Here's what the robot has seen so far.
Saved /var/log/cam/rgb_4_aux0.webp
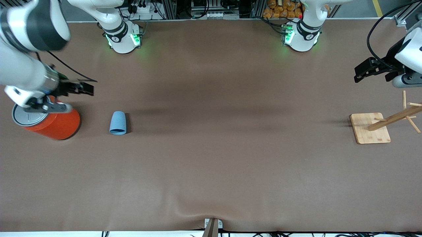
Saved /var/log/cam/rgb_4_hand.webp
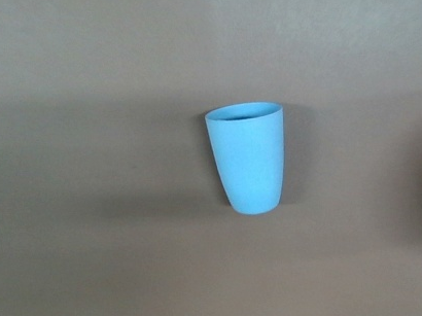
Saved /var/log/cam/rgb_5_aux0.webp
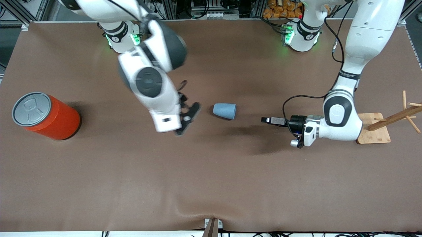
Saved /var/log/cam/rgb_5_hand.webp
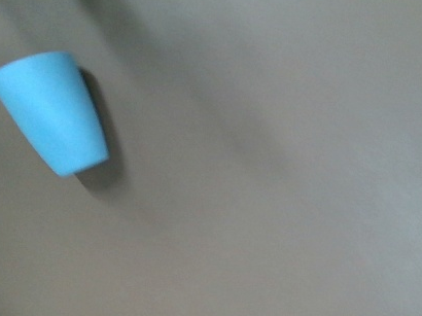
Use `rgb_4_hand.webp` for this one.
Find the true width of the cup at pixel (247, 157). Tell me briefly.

That'd be about 7.1 centimetres.

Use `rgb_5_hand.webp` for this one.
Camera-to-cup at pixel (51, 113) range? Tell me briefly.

Close to 38.3 centimetres.

